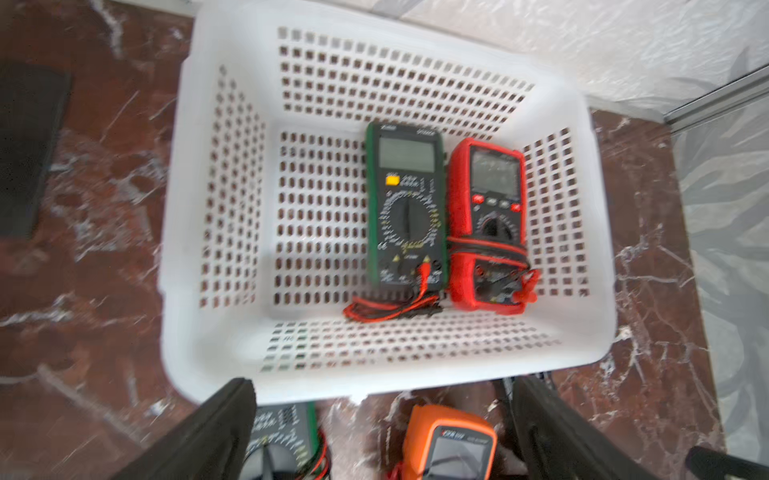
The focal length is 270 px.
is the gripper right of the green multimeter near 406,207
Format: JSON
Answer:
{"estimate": false}
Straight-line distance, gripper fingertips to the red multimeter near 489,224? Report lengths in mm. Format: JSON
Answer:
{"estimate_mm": 219}
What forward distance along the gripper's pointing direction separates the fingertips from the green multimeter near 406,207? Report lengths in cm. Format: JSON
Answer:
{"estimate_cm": 19.9}
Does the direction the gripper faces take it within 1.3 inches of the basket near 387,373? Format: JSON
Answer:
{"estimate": false}
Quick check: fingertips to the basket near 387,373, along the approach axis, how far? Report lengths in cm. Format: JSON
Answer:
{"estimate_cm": 6.0}
